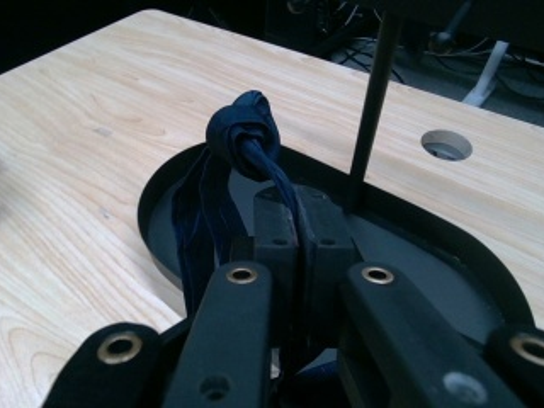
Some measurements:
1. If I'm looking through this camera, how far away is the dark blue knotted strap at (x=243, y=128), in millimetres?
Approx. 106 millimetres.
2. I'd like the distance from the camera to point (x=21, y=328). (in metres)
Approx. 0.255 metres.
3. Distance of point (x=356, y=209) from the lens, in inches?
Approx. 12.5 inches.
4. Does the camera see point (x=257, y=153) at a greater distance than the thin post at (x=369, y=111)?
No.
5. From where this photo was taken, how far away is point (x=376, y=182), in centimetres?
Approx. 34.9 centimetres.
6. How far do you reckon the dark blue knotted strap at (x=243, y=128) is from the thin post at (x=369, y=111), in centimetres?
Approx. 15.2 centimetres.
